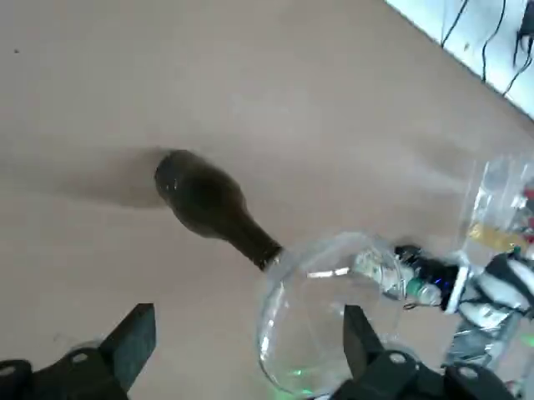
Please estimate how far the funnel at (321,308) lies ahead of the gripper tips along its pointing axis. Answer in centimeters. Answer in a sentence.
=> For the fingertips to be even with the funnel at (321,308), the arm must advance 5.3 centimeters.
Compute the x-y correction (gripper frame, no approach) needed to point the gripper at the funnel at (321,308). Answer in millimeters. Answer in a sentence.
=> To line the gripper up with the funnel at (321,308) in its own frame, it should move 42 millimeters to the right and 24 millimeters down.
